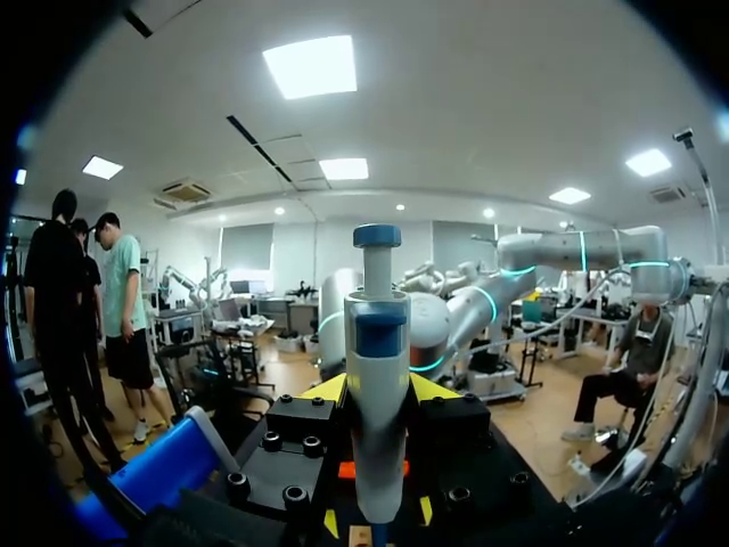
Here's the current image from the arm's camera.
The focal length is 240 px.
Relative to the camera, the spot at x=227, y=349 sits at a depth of 2.51 m.
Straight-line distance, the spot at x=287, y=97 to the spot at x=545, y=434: 3.32 m.
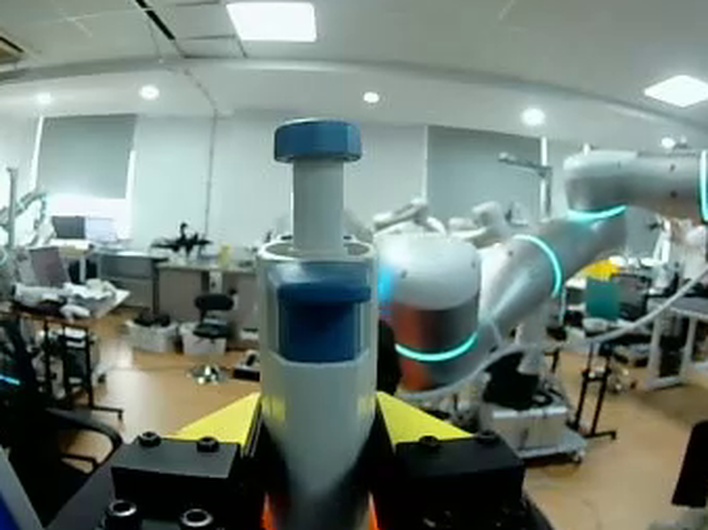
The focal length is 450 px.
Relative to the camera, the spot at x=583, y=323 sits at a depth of 2.28 m.
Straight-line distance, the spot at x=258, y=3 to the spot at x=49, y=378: 2.54 m.
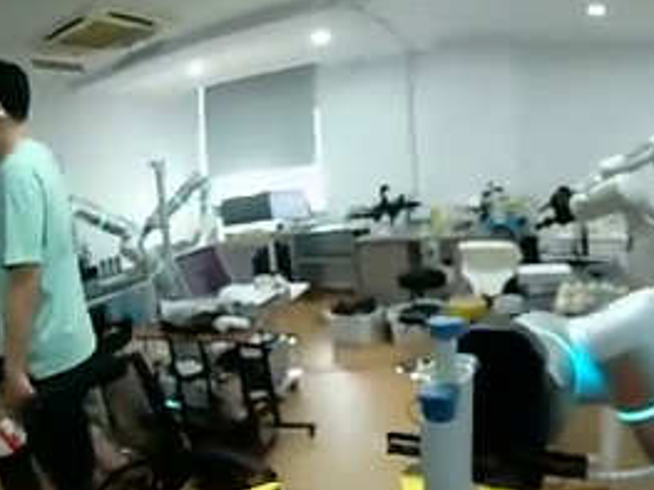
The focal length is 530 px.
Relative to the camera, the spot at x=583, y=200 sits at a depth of 1.47 m.
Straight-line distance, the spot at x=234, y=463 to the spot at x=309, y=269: 4.43 m.
